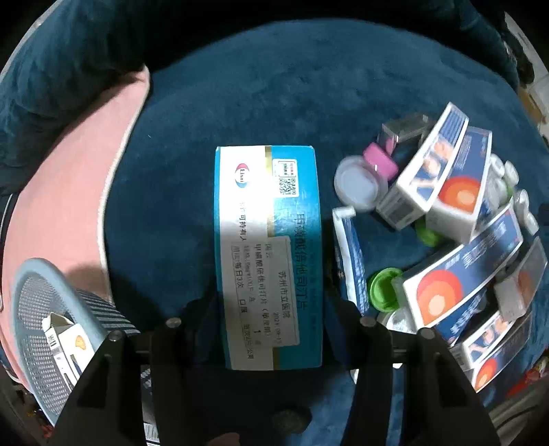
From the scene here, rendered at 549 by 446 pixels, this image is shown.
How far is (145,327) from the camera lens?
0.451 feet

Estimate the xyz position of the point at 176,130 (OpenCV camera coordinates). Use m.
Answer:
(-0.101, -0.102, 0.185)

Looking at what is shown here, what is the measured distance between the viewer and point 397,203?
10.9cm

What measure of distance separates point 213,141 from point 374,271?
0.561 ft

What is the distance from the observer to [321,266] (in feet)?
0.332

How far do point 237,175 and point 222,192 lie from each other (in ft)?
0.038

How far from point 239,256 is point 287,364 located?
0.208 feet

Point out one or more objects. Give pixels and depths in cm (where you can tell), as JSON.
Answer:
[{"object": "teal box", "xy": [268, 254], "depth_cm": 10.0}, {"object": "pink cap", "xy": [379, 161], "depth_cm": 13.5}, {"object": "pink cloth", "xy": [79, 192]}, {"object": "blue cushion", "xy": [309, 86], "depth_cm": 18.6}]

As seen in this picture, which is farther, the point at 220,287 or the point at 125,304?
the point at 125,304

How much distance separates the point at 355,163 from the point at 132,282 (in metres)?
0.205

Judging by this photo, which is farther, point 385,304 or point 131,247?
point 131,247

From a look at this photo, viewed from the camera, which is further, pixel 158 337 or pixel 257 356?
pixel 257 356

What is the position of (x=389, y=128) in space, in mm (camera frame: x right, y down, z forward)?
(91, -79, 136)

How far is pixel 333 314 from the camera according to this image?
0.086m

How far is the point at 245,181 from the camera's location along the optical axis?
0.336 feet

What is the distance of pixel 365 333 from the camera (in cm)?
6.7

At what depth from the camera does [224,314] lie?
98 mm

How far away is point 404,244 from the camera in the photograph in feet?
0.431
